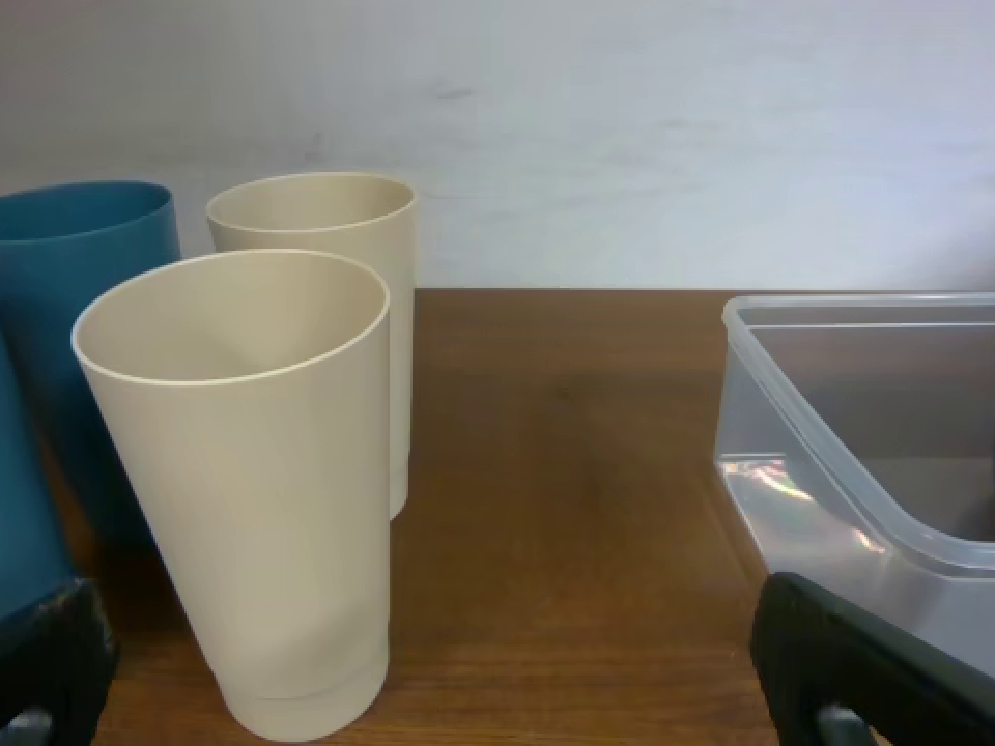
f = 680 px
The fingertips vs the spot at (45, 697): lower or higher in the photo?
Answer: higher
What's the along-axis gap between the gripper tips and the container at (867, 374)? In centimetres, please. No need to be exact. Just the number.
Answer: 26
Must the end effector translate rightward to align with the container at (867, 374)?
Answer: yes
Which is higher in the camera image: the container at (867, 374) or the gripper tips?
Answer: the container at (867, 374)
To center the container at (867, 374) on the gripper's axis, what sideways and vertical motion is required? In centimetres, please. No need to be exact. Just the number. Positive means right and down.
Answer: (24, 9)
